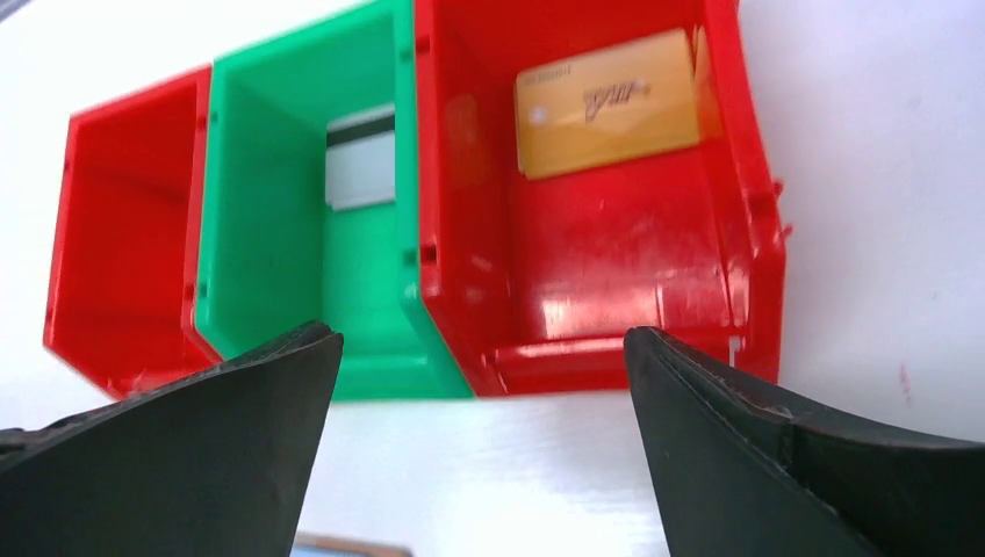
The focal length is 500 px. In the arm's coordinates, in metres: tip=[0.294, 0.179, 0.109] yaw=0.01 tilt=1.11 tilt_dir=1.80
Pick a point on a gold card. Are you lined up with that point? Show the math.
Gold card: at (610, 102)
Going straight down, the gripper lands at: (538, 346)
Error right in the picture ≈ 0.026 m
Error up in the picture ≈ 0.122 m
Picture right, in the arm's axes = (cos(yaw), sin(yaw)) = (cos(0.01), sin(0.01)) = (1.000, 0.010)
Picture up, in the arm's axes = (-sin(yaw), cos(yaw)) = (-0.010, 1.000)
Move = error right × picture right + error up × picture up = 0.026 × (1.000, 0.010) + 0.122 × (-0.010, 1.000) = (0.025, 0.122) m
Goal = tip + move = (0.294, 0.179) + (0.025, 0.122) = (0.319, 0.301) m
Length of the move = √(0.025² + 0.122²) = 0.125 m
Lined up (within 0.02 m)? 0.125 ≥ 0.02, so no
